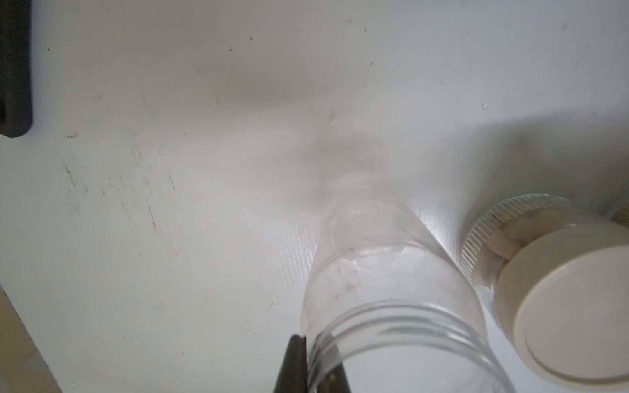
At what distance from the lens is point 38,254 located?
0.258m

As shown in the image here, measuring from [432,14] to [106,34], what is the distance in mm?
222

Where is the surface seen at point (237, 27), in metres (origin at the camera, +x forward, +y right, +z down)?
(0.174, -0.051, -0.105)

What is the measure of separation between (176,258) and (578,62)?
1.045 ft

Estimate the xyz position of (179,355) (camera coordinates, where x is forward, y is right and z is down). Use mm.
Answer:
(271, -142, 157)

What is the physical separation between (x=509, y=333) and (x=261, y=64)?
21.1 cm

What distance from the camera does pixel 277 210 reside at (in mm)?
208

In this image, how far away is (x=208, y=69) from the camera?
0.185 m

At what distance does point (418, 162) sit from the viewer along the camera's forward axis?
18.3 centimetres

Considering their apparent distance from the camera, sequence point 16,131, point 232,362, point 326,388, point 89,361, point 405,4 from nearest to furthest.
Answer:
1. point 326,388
2. point 405,4
3. point 16,131
4. point 232,362
5. point 89,361

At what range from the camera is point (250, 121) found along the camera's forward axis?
19.1cm

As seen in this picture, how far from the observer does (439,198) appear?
188mm

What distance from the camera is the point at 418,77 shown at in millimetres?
168

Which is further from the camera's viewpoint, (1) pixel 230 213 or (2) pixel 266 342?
(2) pixel 266 342

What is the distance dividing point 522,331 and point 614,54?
15.7 centimetres

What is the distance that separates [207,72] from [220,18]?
0.109 feet

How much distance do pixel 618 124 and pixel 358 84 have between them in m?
0.160

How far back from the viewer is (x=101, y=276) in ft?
0.835

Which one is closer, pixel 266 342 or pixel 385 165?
pixel 385 165

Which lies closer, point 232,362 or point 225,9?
point 225,9

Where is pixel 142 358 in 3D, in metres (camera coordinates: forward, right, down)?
(0.280, -0.189, 0.167)

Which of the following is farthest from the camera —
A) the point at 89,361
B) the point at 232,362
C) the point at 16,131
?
the point at 89,361

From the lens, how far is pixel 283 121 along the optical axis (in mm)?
187
